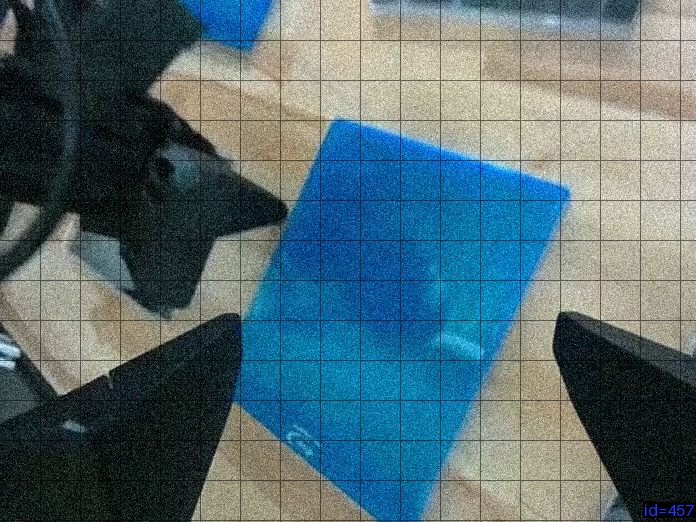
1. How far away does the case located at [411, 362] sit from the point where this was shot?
226 millimetres
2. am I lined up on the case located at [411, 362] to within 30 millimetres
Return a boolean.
false
